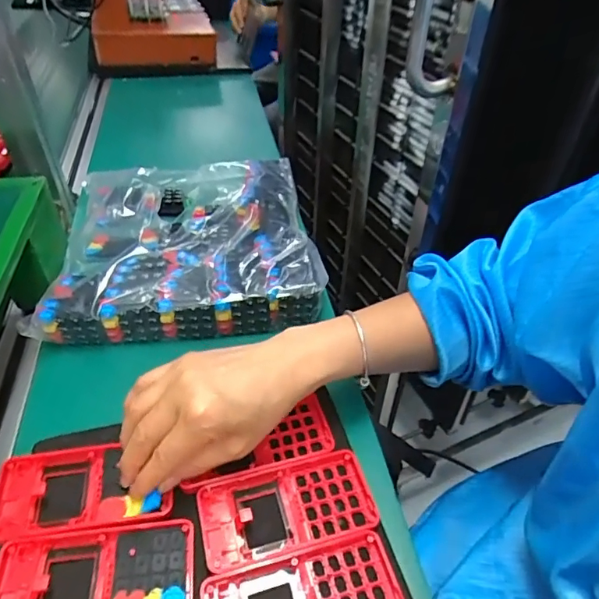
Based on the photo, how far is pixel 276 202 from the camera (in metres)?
0.602

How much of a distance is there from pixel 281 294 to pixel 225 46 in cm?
97.5

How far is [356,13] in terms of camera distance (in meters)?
0.674

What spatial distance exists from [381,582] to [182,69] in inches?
45.67

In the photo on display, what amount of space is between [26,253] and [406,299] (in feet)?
1.195

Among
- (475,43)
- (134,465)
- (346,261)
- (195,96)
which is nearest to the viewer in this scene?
(134,465)

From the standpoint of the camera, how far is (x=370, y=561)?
1.062ft

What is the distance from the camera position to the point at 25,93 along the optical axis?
532 millimetres

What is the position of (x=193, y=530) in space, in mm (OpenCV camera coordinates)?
(-74, 160, 329)

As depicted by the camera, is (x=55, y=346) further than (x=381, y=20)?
No

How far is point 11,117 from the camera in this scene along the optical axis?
1.767 feet

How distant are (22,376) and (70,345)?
0.049 metres

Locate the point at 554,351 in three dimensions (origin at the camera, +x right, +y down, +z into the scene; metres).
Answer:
(0.173, 0.035, 0.323)

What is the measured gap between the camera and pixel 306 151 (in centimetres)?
93.2

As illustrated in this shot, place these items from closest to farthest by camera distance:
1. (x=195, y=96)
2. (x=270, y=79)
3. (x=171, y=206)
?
1. (x=171, y=206)
2. (x=195, y=96)
3. (x=270, y=79)

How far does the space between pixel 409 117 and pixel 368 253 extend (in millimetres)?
252

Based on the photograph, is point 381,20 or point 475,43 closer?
point 475,43

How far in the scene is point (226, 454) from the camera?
1.104 feet

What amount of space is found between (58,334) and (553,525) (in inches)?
17.54

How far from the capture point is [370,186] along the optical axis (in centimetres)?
73.8

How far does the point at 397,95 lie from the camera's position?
0.620m

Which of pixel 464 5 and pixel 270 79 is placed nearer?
pixel 464 5

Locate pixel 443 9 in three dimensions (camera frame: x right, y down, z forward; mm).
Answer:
(156, -313, 524)
